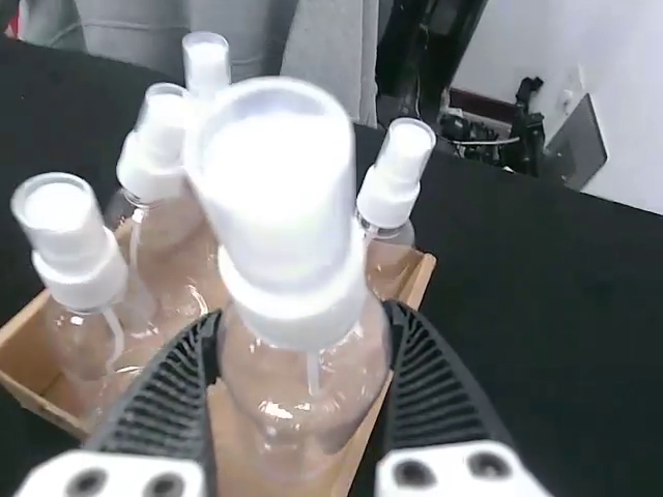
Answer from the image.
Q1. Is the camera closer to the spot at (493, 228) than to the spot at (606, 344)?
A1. No

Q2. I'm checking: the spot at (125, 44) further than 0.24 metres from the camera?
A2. Yes

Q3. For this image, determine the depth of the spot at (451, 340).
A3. From where the picture was taken, the spot at (451, 340) is about 0.278 metres away.

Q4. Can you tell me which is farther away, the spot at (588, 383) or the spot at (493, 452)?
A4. Looking at the spot at (588, 383) and the spot at (493, 452), the one further back is the spot at (588, 383).

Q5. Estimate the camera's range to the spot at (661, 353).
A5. The distance from the camera to the spot at (661, 353) is 0.290 metres.

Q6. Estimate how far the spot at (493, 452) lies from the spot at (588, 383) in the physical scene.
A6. Straight-line distance, the spot at (588, 383) to the spot at (493, 452): 0.236 metres.

